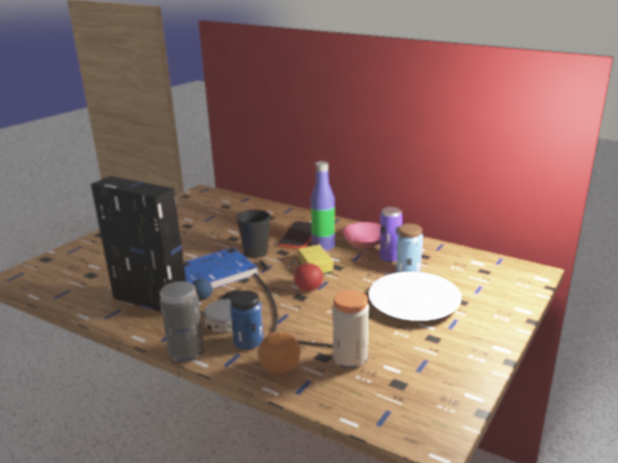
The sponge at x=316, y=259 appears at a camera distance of 148 cm.
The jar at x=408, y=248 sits 142 cm from the camera.
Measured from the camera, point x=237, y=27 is 185 cm away.
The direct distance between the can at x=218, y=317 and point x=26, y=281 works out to 54 cm.
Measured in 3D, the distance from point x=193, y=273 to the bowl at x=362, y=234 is 47 cm.
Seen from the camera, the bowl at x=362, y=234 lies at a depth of 167 cm.
